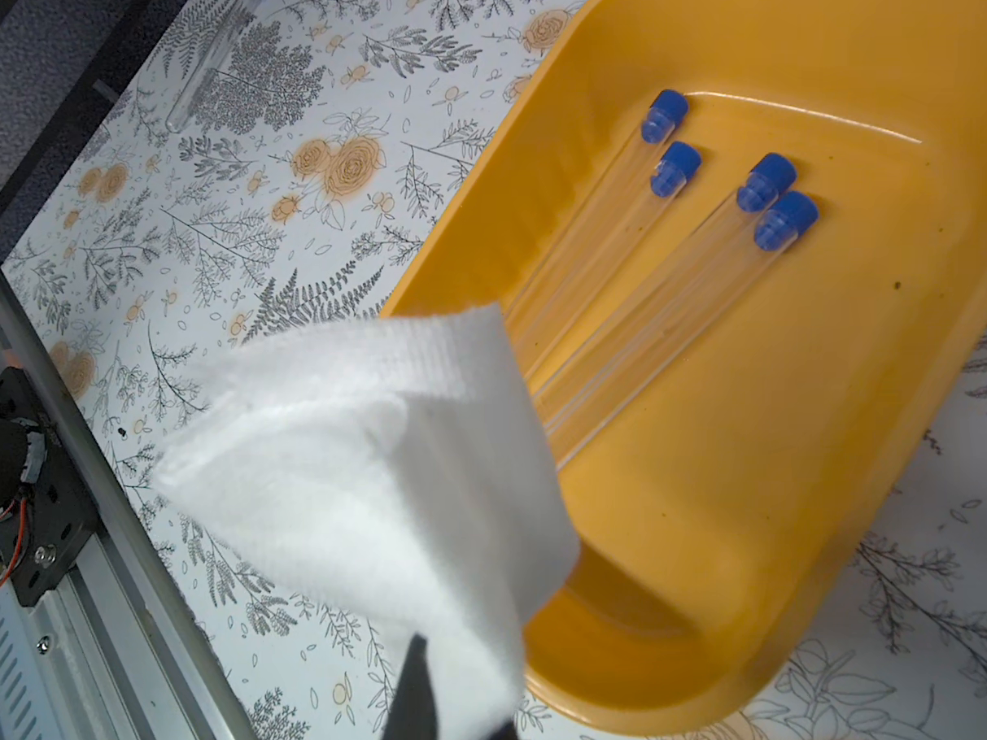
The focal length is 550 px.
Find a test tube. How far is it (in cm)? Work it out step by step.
Pixel: (701, 279)
Opposite edges: (639, 287), (692, 341)
Size in pixels = sqrt((692 - 639)^2 + (341 - 287)^2) = 76 px
Physical size: about 3.1 cm
Distance = focal length * physical size / size in pixels = 550 * 3.1 / 76 = 22.4 cm
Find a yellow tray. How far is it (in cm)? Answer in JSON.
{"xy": [923, 69], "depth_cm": 19.4}
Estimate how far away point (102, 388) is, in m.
0.403
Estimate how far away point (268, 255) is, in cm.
36.8
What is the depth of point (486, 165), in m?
0.222
